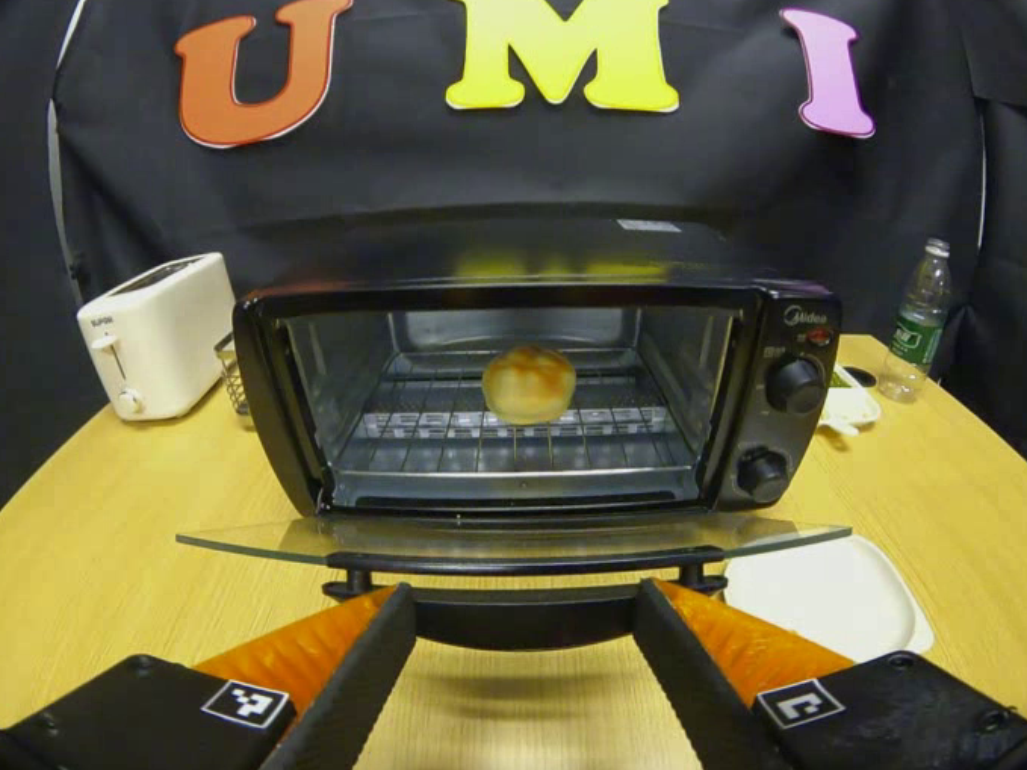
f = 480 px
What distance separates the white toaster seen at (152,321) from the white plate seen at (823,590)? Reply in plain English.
The 3D distance between the white toaster seen at (152,321) and the white plate seen at (823,590) comes to 0.624 m.
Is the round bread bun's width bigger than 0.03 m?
Yes
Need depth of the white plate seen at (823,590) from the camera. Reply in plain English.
The depth at the white plate seen at (823,590) is 0.245 m.
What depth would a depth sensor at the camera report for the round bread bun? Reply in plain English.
The round bread bun lies at roughly 0.328 m from the camera.
